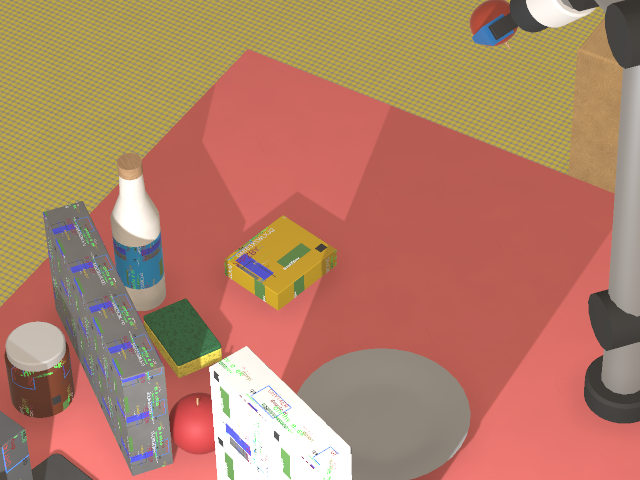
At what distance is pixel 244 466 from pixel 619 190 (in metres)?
0.518

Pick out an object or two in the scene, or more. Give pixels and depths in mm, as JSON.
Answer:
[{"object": "sponge", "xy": [182, 338], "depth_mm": 3113}, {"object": "box", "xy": [109, 338], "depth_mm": 2918}]

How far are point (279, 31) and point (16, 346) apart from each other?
2102 millimetres

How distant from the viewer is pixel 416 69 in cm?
493.5

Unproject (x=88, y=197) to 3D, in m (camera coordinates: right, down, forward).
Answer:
(-0.431, -0.079, 4.697)

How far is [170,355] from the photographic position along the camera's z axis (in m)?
3.097

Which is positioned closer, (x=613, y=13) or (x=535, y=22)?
(x=613, y=13)

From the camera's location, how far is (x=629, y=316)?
9.608 ft

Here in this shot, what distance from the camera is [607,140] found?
4581mm

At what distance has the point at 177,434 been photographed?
298.1 cm

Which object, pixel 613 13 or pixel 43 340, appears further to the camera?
pixel 43 340

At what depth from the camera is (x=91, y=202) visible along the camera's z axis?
468.7 centimetres

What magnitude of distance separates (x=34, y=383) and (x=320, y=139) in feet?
1.986

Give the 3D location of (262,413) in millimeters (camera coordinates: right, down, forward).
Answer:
(-61, 185, 2690)

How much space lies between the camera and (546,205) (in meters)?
3.307

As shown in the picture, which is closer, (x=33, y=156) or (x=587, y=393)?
(x=587, y=393)

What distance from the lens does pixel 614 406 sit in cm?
301.7

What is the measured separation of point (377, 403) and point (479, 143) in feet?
1.599
